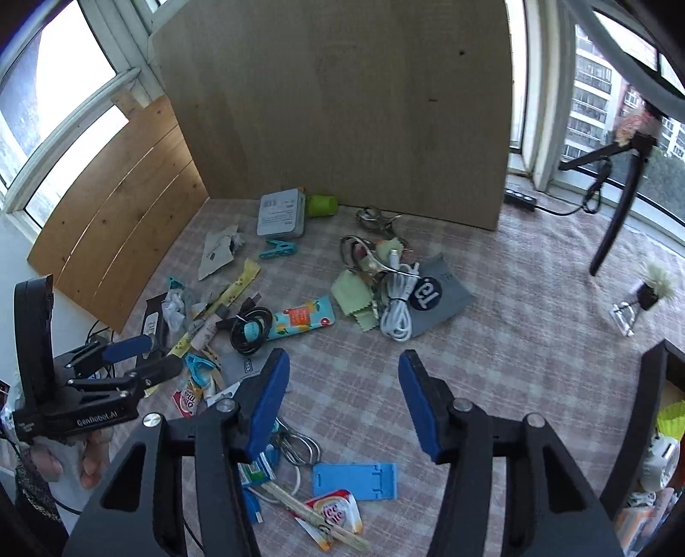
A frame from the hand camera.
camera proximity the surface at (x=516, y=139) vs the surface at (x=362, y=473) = surface at (x=362, y=473)
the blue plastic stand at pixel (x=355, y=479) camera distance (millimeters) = 188
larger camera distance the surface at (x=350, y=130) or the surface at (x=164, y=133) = surface at (x=164, y=133)
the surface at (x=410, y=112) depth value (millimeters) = 224
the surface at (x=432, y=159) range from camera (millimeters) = 255
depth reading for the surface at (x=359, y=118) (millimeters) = 255
